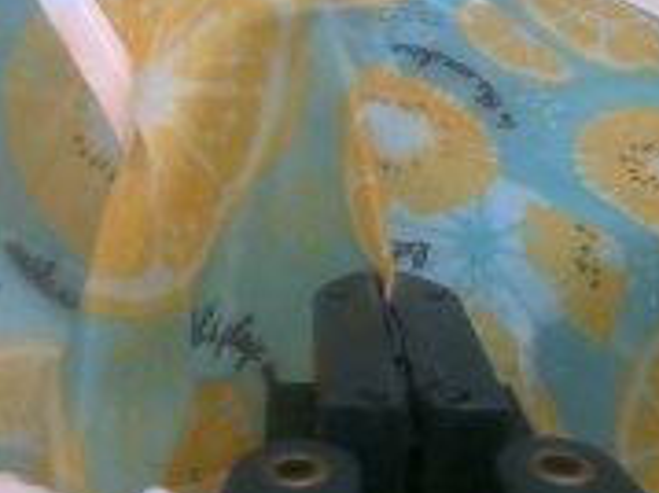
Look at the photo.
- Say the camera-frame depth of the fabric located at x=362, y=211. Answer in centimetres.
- 12.4 centimetres
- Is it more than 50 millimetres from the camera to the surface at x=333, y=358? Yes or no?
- Yes
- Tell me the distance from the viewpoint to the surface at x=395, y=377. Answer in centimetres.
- 8.2 centimetres
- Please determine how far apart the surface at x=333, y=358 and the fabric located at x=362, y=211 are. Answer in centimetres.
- 4.3 centimetres
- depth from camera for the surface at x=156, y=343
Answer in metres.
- 0.120 metres
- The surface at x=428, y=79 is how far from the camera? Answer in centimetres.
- 18.6 centimetres
